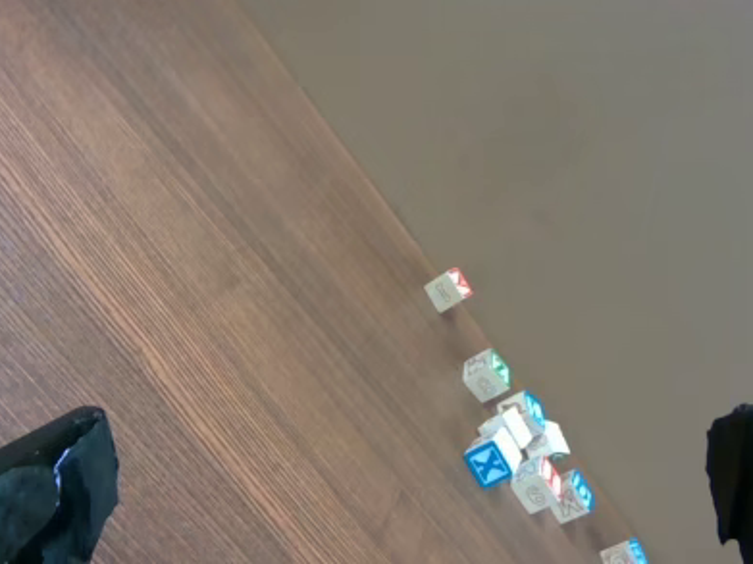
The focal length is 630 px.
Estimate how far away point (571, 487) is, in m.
0.538
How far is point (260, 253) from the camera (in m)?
0.410
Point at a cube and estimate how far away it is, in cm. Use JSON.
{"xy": [492, 457], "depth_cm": 46.6}
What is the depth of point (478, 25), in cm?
57.8
